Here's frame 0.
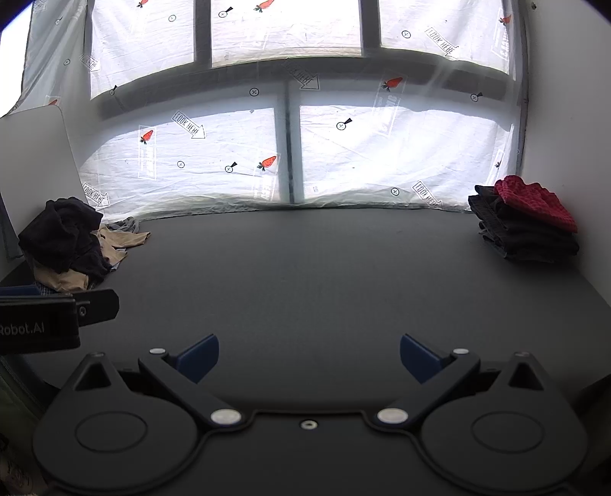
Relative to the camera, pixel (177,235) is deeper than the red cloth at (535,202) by 287 mm.
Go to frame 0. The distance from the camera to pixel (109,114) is 767 mm.
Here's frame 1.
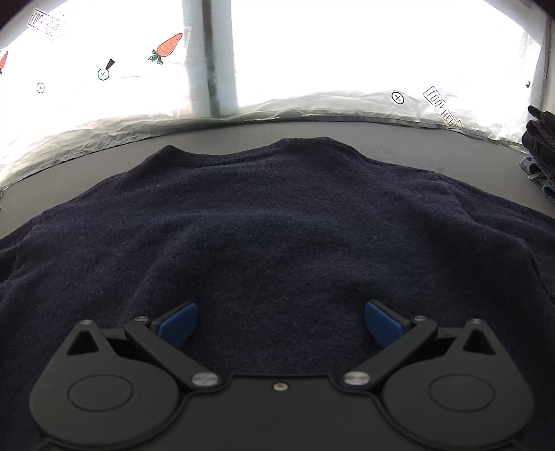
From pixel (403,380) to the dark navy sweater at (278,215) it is 178 mm.
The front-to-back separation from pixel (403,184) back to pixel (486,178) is 49 mm.
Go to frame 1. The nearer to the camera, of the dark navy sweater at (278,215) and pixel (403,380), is pixel (403,380).
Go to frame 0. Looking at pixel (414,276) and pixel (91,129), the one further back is pixel (91,129).
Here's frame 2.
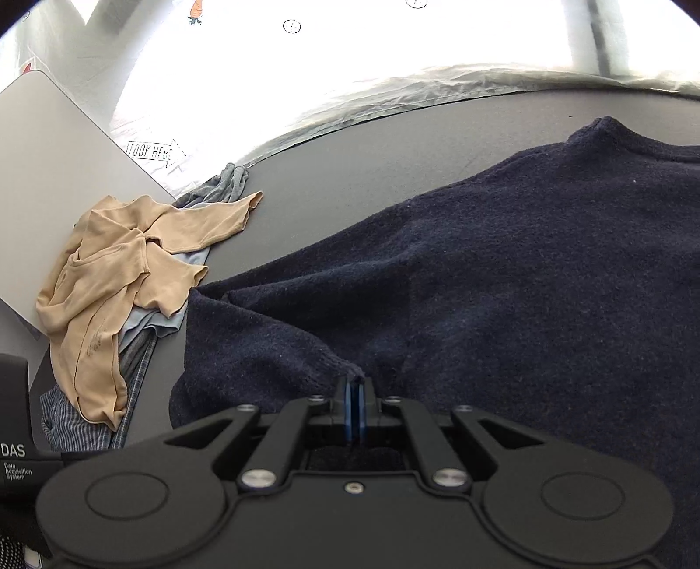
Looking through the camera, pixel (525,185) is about 221 mm away.
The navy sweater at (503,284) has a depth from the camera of 191 mm.
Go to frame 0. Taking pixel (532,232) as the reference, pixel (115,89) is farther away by 166 mm.
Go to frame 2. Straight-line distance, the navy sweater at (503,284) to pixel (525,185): 96 mm.
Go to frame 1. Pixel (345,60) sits 369 mm from the camera.
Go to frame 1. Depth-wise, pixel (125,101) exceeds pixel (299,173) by 100 mm.
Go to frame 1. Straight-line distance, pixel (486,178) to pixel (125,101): 656 mm.
